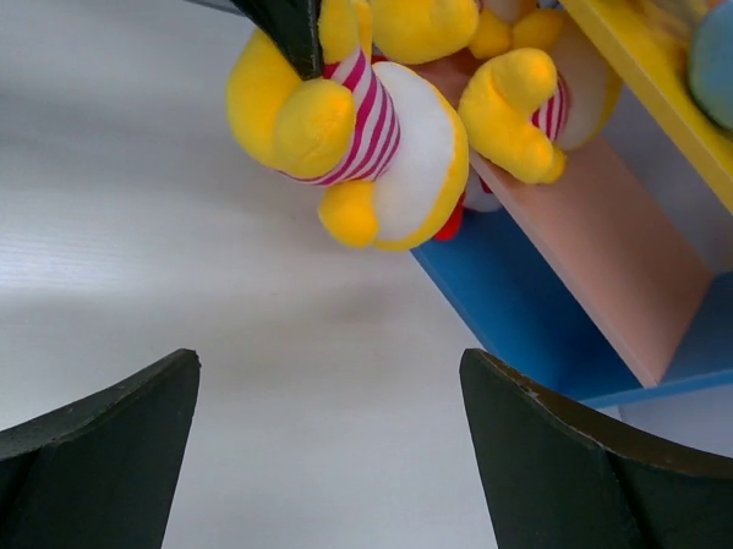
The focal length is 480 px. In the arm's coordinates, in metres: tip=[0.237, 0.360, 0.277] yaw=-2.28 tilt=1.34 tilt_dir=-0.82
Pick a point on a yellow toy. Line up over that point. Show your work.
Yellow toy: at (541, 94)
Going straight down, the gripper lands at: (181, 453)
Error right in the picture ≈ 0.180 m
Error up in the picture ≈ 0.235 m
Picture right, in the arm's axes = (cos(yaw), sin(yaw)) = (cos(-2.28), sin(-2.28)) = (-0.651, -0.759)
Picture up, in the arm's axes = (-sin(yaw), cos(yaw)) = (0.759, -0.651)
Move = error right × picture right + error up × picture up = 0.180 × (-0.651, -0.759) + 0.235 × (0.759, -0.651) = (0.061, -0.290) m
New position = tip + move = (0.237, 0.360) + (0.061, -0.290) = (0.298, 0.070) m
Length of the move = √(0.061² + (-0.290)²) = 0.296 m
Lined up already (within 0.02 m)? 0.296 ≥ 0.02, so no
